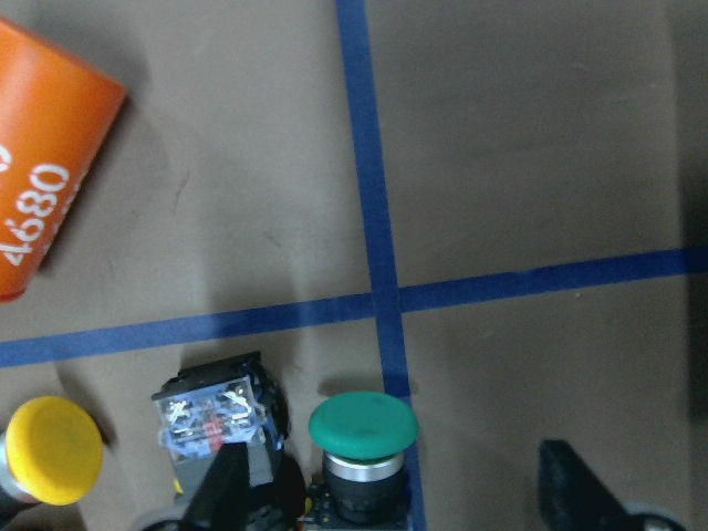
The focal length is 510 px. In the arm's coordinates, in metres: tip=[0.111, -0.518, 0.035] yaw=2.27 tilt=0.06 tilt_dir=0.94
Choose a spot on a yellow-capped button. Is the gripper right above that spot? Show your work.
Yellow-capped button: pixel (52, 437)
Going straight down, the gripper lands at: (391, 422)
Error right in the picture ≈ -0.118 m
Error up in the picture ≈ -0.003 m
Picture right, in the arm's axes = (cos(yaw), sin(yaw)) = (cos(2.27), sin(2.27)) = (-0.644, 0.765)
Picture up, in the arm's axes = (-sin(yaw), cos(yaw)) = (-0.765, -0.644)
Move = error right * picture right + error up * picture up = -0.118 * (-0.644, 0.765) + (-0.003) * (-0.765, -0.644) = (0.078, -0.088) m
New position = tip + move = (0.111, -0.518) + (0.078, -0.088) = (0.189, -0.606) m
Length of the move = sqrt(0.078^2 + (-0.088)^2) = 0.118 m
Lined up (within 0.02 m)? 0.118 >= 0.02, so no
